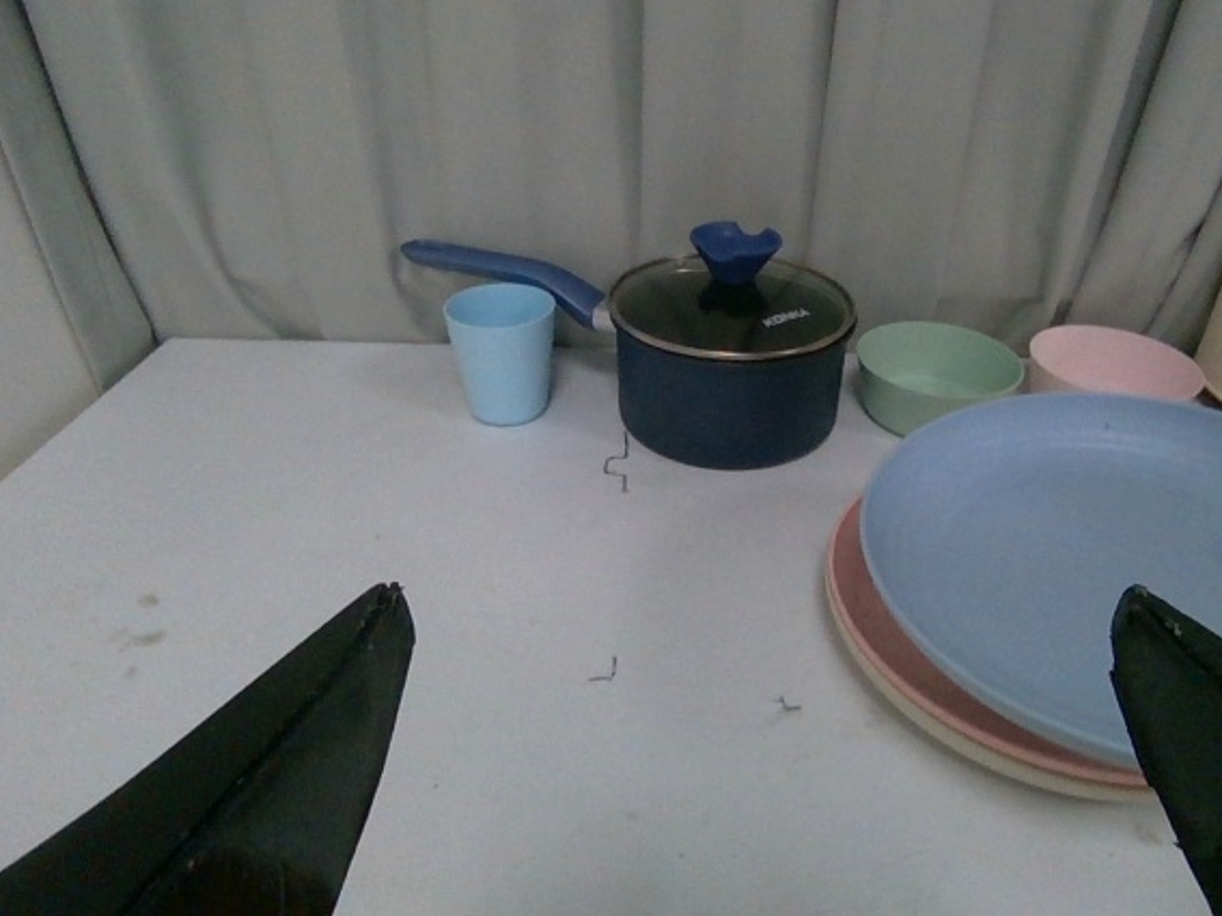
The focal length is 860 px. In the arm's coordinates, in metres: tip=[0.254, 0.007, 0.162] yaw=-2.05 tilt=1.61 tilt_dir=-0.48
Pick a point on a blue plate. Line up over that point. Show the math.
Blue plate: pixel (1119, 529)
Spot straight below the gripper: below the picture
Error right in the picture ≈ 0.254 m
Error up in the picture ≈ 0.308 m
Picture right, in the arm's axes = (cos(yaw), sin(yaw)) = (cos(-2.05), sin(-2.05)) = (-0.461, -0.887)
Picture up, in the arm's axes = (-sin(yaw), cos(yaw)) = (0.887, -0.461)
Move = error right × picture right + error up × picture up = 0.254 × (-0.461, -0.887) + 0.308 × (0.887, -0.461) = (0.156, -0.367) m
New position = tip + move = (0.254, 0.007) + (0.156, -0.367) = (0.410, -0.360) m
Length of the move = √(0.156² + (-0.367)²) = 0.399 m
Lined up already (within 0.02 m)? 0.399 ≥ 0.02, so no
